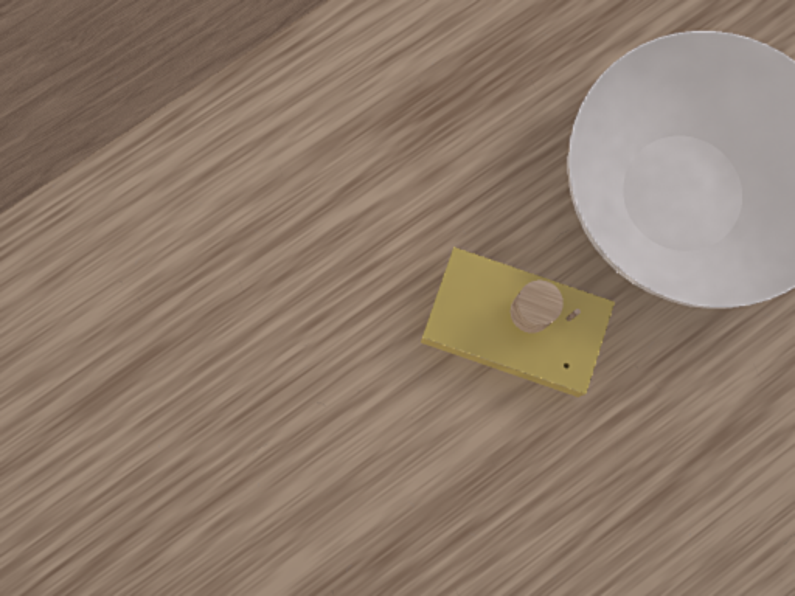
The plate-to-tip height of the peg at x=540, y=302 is 41 mm.
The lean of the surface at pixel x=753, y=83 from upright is 36°.
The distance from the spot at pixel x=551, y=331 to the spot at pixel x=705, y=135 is 215 mm.
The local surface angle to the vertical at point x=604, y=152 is 53°.
